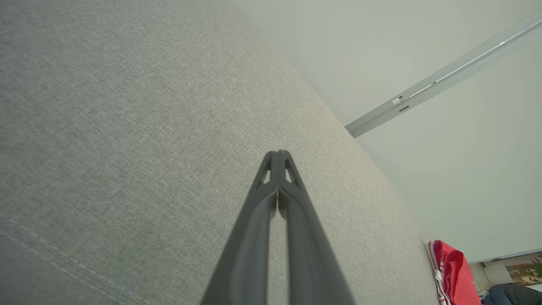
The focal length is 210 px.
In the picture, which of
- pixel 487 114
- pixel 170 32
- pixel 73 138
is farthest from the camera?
pixel 487 114

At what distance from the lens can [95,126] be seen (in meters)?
0.14

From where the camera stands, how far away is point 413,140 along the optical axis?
801 mm

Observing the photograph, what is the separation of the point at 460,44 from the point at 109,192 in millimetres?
882

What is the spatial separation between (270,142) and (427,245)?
0.54m

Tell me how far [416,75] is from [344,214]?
0.63 meters

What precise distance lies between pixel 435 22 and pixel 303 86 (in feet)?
1.62

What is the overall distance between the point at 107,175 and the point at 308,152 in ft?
0.77

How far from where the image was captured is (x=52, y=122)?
0.13m

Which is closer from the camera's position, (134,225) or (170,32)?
(134,225)

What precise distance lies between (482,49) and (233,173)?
82.7 cm

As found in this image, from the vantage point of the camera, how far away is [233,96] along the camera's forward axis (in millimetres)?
249

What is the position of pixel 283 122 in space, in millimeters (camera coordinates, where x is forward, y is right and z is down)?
(297, 18, -33)

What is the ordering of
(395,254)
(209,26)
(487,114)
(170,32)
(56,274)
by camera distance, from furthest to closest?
(487,114)
(395,254)
(209,26)
(170,32)
(56,274)

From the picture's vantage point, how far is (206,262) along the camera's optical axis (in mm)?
156

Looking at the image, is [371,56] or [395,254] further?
[371,56]

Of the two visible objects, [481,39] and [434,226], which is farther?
[434,226]

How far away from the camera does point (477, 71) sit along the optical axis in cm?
61.1

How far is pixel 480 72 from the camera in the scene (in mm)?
620

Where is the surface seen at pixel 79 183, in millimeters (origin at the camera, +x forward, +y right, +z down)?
(126, -122, 24)

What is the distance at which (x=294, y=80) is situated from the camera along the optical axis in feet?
1.37

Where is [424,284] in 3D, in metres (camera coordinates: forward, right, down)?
(0.384, 0.299, 0.270)

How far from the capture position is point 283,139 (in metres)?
0.28
